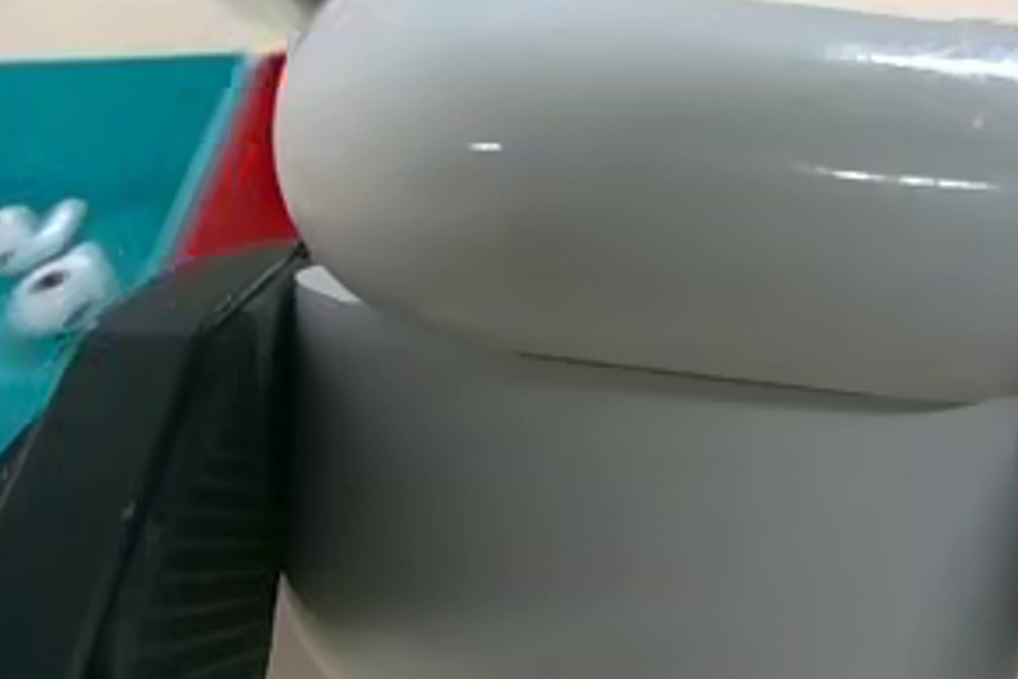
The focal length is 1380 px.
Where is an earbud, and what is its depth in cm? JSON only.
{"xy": [64, 295], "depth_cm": 29.0}
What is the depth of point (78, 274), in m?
0.294
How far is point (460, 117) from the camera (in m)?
0.075
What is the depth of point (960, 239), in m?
0.072
